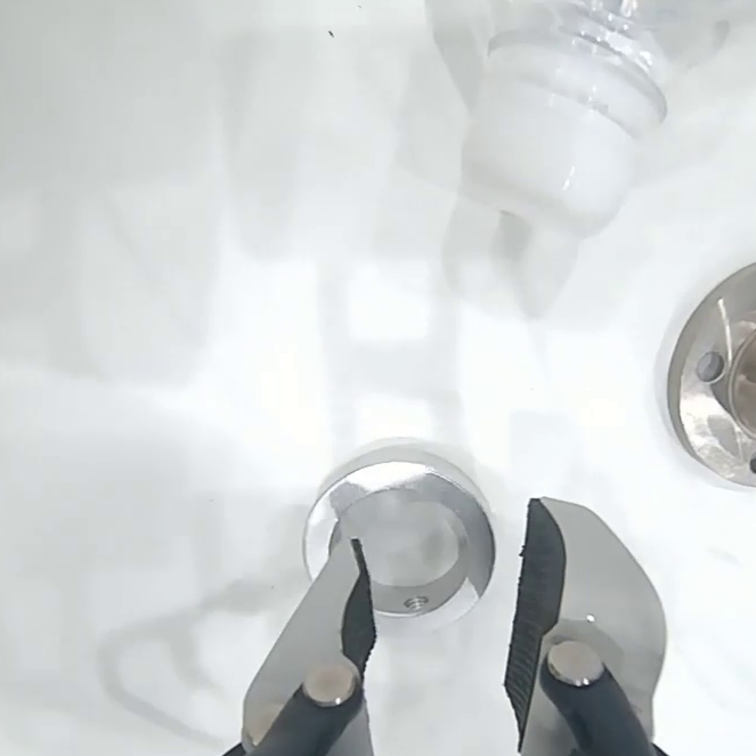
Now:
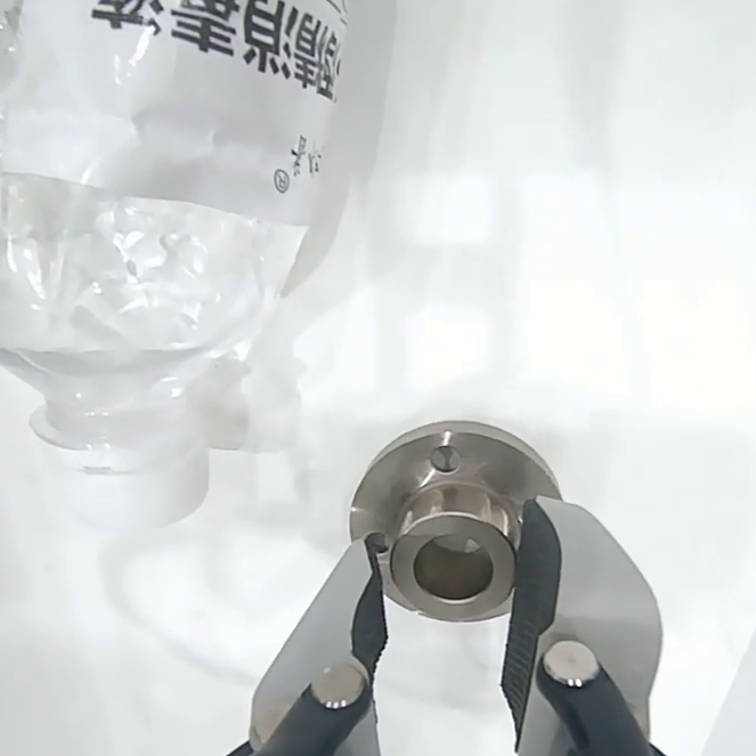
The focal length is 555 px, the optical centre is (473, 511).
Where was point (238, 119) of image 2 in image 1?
out of view
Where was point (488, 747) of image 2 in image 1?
[665, 655]
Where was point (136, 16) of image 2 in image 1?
out of view
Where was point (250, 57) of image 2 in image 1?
out of view
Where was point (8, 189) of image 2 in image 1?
out of view
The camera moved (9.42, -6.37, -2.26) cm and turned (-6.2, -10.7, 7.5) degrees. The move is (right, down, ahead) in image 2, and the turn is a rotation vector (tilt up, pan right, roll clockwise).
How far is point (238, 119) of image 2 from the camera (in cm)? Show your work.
In image 1: out of view, so can't triangulate
Estimated depth ≈ 6.9 cm
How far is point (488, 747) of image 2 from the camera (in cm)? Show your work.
In image 1: (665, 655)
Lens distortion: small
Corrected for the turn = (665, 655) rotated by (6.2, 10.7, -7.5) degrees = (800, 567)
Shift in x = 800 - 488 = 312 px
Pixels from centre = 800 - 473 = 327 px
Depth = (focal length * move right - pixels from centre * move ahead) / shift = (555 * 9.42 - 327 * (-2.26)) / 312 = (5228.1 - (-739.02)) / 312 = 5967.12 / 312 = 19.1 cm
